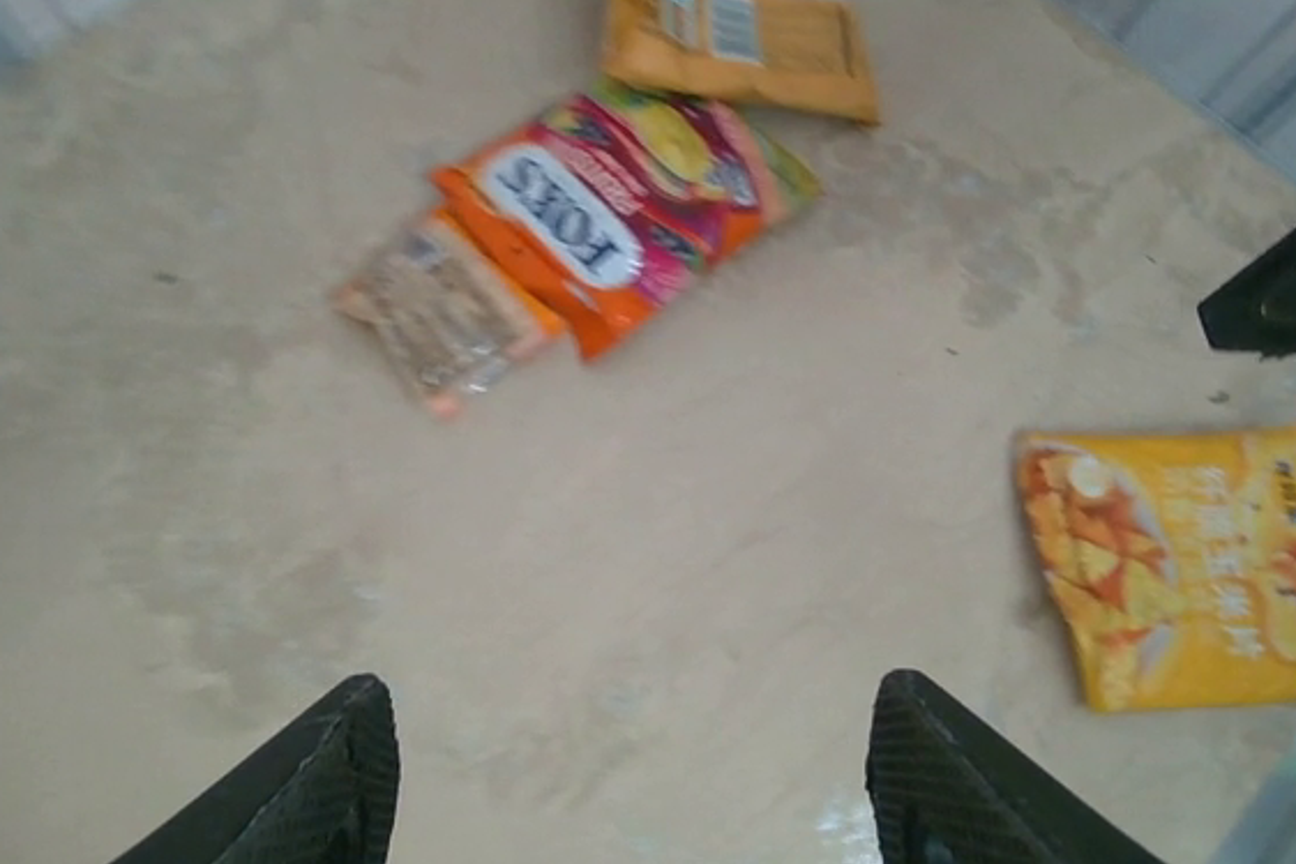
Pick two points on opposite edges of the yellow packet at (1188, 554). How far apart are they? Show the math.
True size ~ 12.7 cm
Edge pixels: (1184, 435), (1194, 705)
Apparent size = sqrt((1194 - 1184)**2 + (705 - 435)**2) = 270 px
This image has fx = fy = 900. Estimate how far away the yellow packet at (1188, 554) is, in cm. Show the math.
Distance = focal length * true size / apparent size = 900 * 12.7 / 270 = 42.3 cm
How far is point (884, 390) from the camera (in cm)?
45.9
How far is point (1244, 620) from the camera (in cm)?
41.2
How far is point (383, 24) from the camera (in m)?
0.522
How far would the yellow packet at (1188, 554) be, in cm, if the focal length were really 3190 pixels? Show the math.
Distance = focal length * true size / apparent size = 3190 * 12.7 / 270 = 150.0 cm
